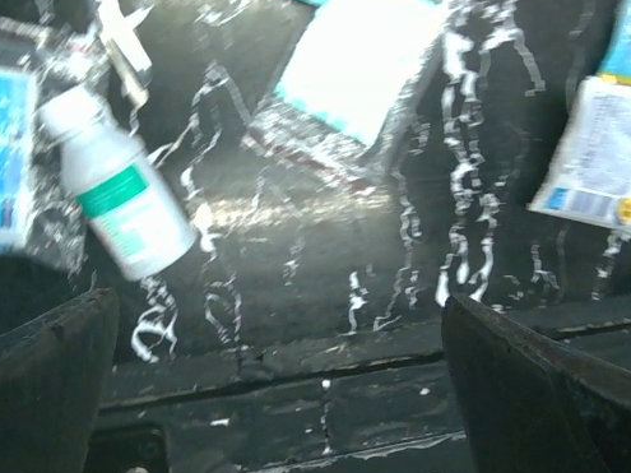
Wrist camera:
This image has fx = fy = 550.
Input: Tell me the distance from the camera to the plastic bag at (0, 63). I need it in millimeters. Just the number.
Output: 282
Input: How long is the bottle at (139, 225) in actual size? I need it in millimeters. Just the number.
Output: 99
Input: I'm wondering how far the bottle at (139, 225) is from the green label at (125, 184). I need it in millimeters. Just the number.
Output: 22
